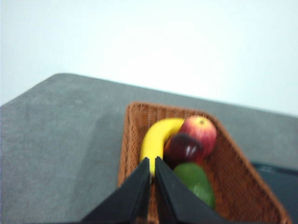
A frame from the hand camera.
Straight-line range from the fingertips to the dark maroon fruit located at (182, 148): 20 centimetres.
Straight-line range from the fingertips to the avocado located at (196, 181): 15 centimetres.
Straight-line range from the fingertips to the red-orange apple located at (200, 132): 25 centimetres.
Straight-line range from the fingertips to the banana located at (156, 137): 23 centimetres.
